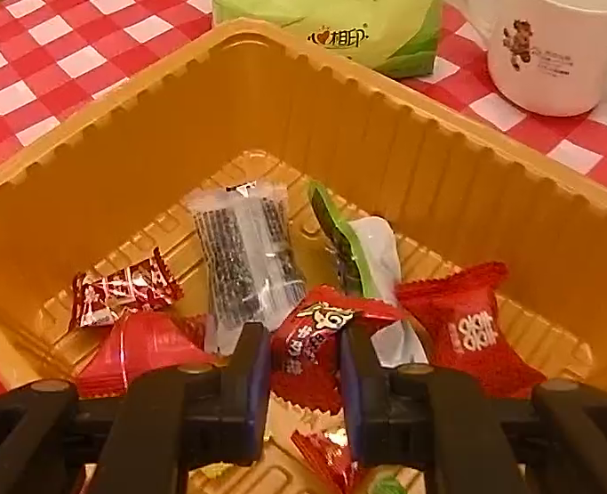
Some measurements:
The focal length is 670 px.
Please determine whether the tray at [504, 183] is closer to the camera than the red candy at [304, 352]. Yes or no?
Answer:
no
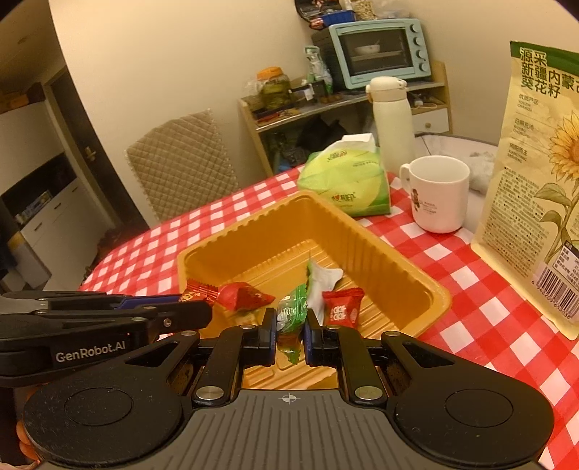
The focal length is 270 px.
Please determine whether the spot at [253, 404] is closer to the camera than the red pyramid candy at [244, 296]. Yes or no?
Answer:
yes
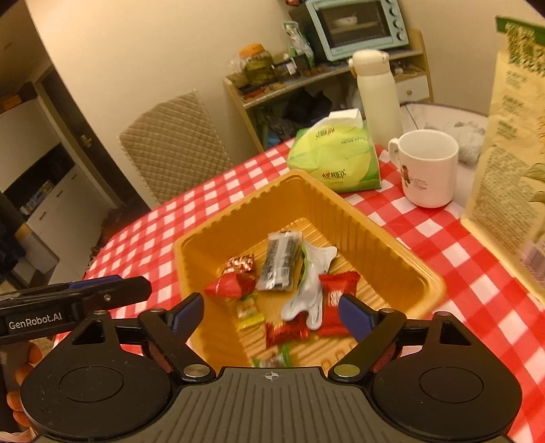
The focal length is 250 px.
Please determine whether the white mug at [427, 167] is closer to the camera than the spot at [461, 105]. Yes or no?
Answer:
yes
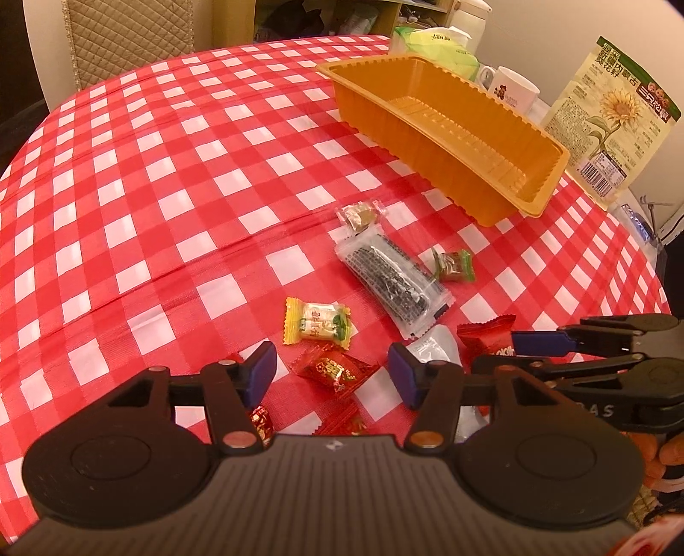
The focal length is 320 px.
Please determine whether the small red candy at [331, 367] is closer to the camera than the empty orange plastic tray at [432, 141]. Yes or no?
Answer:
yes
